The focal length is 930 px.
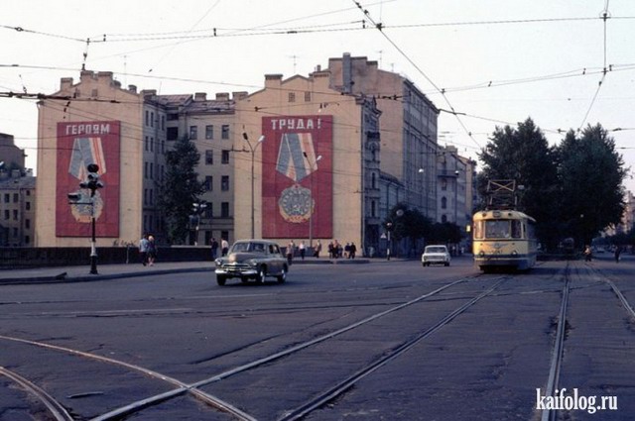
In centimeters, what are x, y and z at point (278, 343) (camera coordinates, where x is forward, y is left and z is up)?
(1473, 62, -210)

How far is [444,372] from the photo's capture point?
11.2 metres

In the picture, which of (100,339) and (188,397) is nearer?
(188,397)

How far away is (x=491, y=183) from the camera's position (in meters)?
65.7

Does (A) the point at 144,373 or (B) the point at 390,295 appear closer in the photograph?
(A) the point at 144,373

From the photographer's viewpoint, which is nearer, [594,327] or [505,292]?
[594,327]

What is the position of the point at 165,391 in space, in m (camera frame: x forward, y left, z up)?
(9.95, 1.63, -1.94)

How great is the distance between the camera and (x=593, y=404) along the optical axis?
9.05 meters

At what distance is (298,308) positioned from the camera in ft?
73.9

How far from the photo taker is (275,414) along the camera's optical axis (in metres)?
8.61

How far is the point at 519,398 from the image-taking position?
939cm

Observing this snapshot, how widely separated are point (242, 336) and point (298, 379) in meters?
5.22

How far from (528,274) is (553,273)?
202 centimetres

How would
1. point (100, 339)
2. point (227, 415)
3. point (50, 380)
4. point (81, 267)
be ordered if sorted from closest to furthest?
point (227, 415) → point (50, 380) → point (100, 339) → point (81, 267)

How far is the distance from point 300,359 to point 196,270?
35990 mm

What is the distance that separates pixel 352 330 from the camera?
16812 millimetres

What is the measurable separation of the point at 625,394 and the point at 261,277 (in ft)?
80.7

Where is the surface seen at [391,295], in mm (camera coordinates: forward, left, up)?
(27844, -2211, -2552)

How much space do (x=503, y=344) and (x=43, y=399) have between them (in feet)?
24.5

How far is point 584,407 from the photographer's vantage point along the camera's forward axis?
8930 millimetres

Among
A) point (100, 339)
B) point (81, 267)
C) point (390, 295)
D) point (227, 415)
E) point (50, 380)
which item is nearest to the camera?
point (227, 415)

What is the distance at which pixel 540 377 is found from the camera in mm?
10836

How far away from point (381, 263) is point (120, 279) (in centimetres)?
3298
